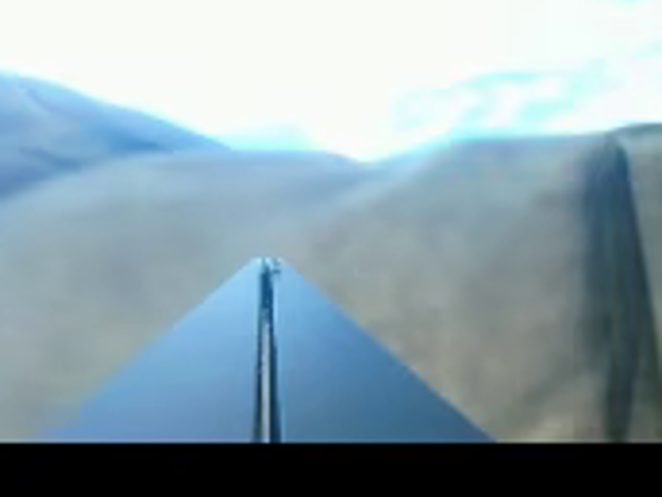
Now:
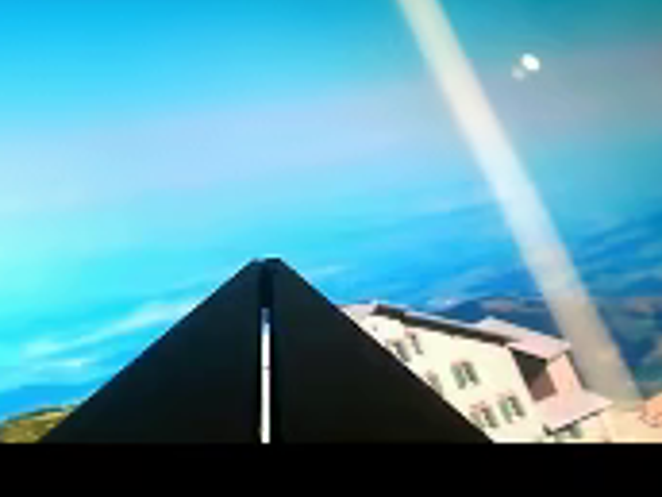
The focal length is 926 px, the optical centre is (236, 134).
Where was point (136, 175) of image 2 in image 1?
out of view
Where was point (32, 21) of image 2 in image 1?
out of view
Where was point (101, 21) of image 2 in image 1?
out of view
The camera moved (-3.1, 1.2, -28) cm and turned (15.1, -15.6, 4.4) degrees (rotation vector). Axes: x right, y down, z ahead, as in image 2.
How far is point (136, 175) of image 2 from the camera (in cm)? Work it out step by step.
In image 1: out of view, so can't triangulate
Depth by eye ≈ 66.2 cm
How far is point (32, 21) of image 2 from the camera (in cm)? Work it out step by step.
In image 1: out of view, so can't triangulate
Depth by eye ≈ 70.4 cm
